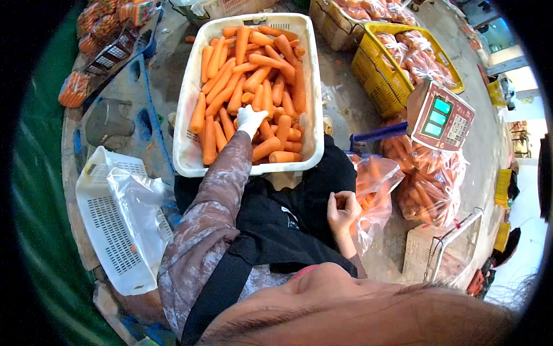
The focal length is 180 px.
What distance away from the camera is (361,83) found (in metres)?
0.842

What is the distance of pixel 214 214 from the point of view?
26.8 cm

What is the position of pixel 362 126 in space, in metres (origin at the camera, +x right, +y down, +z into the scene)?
(0.430, -0.284, 0.858)

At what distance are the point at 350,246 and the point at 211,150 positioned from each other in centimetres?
55.5

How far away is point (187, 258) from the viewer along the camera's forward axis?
0.541ft

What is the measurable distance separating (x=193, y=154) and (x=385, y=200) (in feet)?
2.567

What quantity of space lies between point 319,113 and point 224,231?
42.0cm

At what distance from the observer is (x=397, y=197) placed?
836 millimetres

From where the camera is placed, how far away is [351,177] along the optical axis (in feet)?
1.531

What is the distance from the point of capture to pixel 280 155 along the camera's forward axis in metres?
0.582

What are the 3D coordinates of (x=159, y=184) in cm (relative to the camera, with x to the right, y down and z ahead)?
(-51.8, 2.4, 62.1)

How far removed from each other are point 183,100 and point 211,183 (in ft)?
1.166

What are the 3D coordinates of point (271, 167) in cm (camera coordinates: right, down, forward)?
(-2.9, -3.1, 48.5)

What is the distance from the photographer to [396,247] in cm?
90.2

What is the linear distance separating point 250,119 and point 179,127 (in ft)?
0.770

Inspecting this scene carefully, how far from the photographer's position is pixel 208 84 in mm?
593

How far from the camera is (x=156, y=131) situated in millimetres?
703

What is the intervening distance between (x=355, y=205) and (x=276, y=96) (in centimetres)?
51.4
